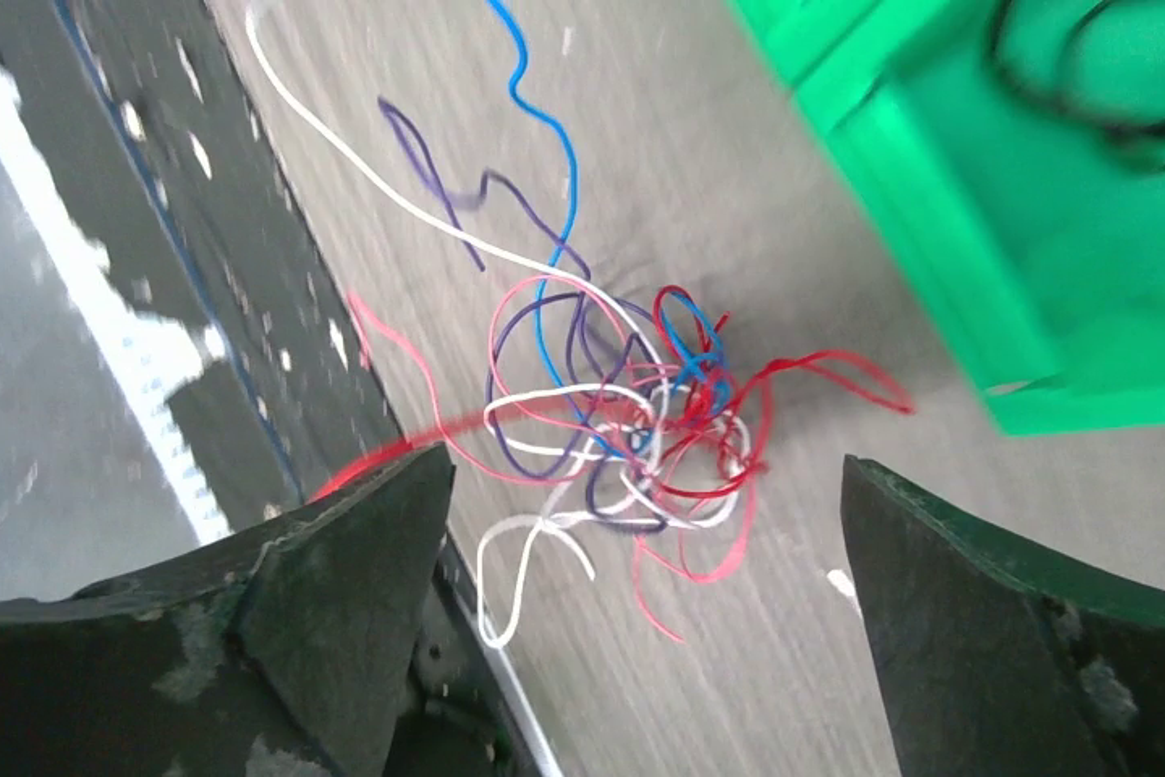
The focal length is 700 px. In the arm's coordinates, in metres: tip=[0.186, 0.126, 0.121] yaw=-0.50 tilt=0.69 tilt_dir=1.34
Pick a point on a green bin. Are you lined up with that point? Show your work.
Green bin: pixel (1125, 287)
Where the gripper would land if it went straight down: (714, 370)
Gap right in the picture ~ 0.130 m
Gap up in the picture ~ 0.035 m
Picture right, in the arm's axes = (cos(yaw), sin(yaw)) = (cos(-0.50), sin(-0.50)) = (0.878, -0.479)
Picture up, in the arm's axes = (-sin(yaw), cos(yaw)) = (0.479, 0.878)
Move = gap right * picture right + gap up * picture up = 0.130 * (0.878, -0.479) + 0.035 * (0.479, 0.878) = (0.131, -0.032) m
New position = tip + move = (0.186, 0.126) + (0.131, -0.032) = (0.317, 0.094) m
Distance to move = sqrt(0.131**2 + (-0.032)**2) = 0.135 m
Lined up (within 0.02 m)? 0.135 >= 0.02, so no
